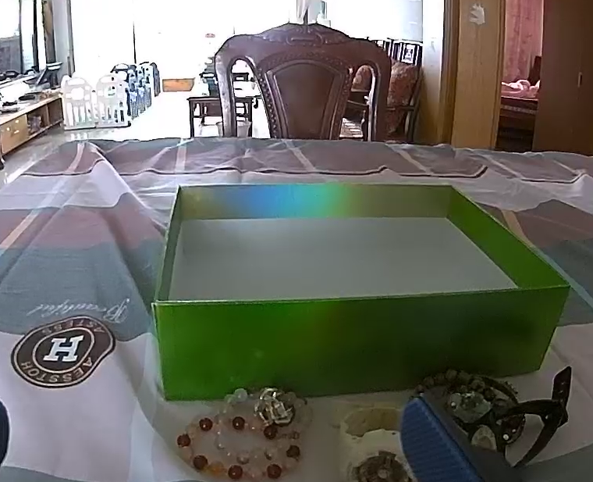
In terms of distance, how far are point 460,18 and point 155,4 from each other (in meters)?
4.389

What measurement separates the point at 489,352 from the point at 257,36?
3.460ft

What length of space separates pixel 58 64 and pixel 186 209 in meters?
5.776

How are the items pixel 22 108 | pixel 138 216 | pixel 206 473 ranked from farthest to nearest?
pixel 22 108 > pixel 138 216 > pixel 206 473

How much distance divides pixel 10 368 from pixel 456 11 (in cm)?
253.3

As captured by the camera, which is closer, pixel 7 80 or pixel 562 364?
pixel 562 364

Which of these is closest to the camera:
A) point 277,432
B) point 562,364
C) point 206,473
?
point 206,473

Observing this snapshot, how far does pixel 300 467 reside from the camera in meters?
0.248

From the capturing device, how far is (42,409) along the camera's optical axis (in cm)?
26.1

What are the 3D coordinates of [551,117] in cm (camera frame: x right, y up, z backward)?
(197.0, 92.5, -319.9)

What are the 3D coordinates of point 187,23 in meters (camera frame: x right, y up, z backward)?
(-1.257, 2.735, -5.456)

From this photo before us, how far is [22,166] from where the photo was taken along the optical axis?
3.455 metres

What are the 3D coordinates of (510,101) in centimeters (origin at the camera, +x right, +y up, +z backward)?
(208.6, 130.5, -413.3)

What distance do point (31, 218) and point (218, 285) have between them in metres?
0.300

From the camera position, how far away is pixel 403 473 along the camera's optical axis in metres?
0.219

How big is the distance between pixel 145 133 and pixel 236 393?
426.3cm

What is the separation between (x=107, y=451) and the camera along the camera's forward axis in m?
0.240

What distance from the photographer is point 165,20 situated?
5398 millimetres

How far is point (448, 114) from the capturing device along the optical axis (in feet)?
7.991

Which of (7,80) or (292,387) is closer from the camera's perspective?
(292,387)

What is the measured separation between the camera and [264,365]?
11.06 inches

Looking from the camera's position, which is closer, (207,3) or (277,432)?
(277,432)

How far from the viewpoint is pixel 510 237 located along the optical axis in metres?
0.377
